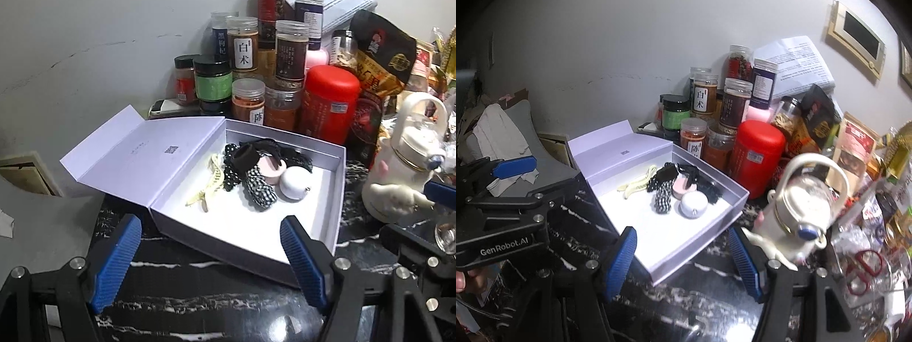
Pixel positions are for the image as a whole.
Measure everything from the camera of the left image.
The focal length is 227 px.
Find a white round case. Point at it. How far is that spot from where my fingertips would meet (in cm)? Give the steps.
Where the fingertips would meet: at (210, 214), depth ≈ 13.1 cm
White round case: at (292, 184), depth ≈ 31.2 cm
Ahead = object depth - fingertip depth = 31.2 - 13.1 = 18.1 cm
Right of the fingertips ≈ 11.7 cm
Down from the fingertips ≈ 0.7 cm
Straight-line distance = √(ahead² + right² + down²) = √(18.1² + 11.7² + 0.7²) = 21.6 cm
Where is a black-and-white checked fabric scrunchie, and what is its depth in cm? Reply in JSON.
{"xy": [256, 189], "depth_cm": 30.9}
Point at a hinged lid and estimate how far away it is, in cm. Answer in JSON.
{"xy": [169, 154], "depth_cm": 35.5}
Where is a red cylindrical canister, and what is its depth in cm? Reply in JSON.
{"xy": [329, 102], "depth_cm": 32.5}
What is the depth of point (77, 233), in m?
0.609
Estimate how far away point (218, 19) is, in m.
0.399
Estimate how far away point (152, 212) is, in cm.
27.6
